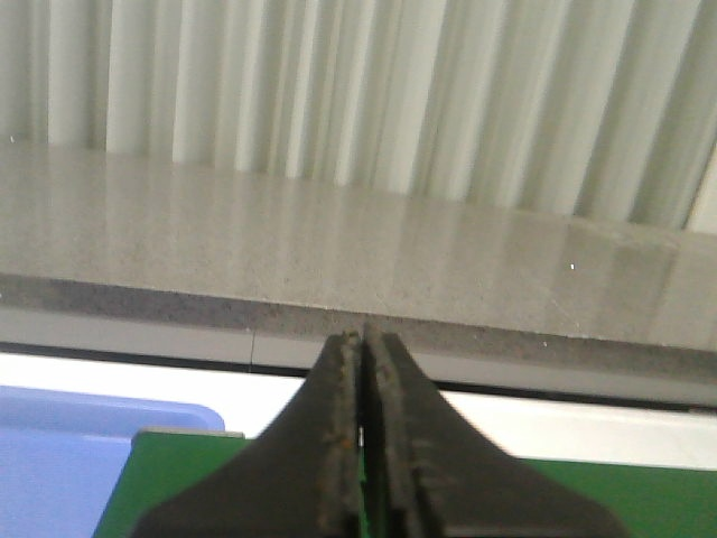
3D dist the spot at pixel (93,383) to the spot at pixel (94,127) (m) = 0.72
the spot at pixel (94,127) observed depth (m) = 1.12
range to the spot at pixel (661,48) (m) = 1.09
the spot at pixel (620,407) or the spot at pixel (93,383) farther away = spot at pixel (620,407)
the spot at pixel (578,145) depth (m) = 1.12
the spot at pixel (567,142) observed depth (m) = 1.13
